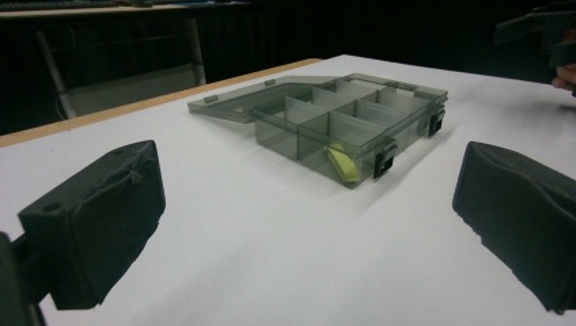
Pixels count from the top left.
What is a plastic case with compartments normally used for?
It is normally used for storing and sorting small items.

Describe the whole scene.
An open, see-through grey plastic box with dividers sits on a white surface, with a yellow-green item in one of its compartments. Two dark gripper fingers reach in from the left and right sides. The background is mostly dark, and part of a hand is visible at the right edge.

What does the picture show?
The picture shows a robot gripper's view of an open, divided plastic box on a white tabletop.

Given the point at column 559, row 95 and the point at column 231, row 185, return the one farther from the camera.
the point at column 559, row 95

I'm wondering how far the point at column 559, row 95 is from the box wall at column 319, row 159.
approximately 17.9 inches

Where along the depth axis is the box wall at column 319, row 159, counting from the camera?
approximately 10.4 inches

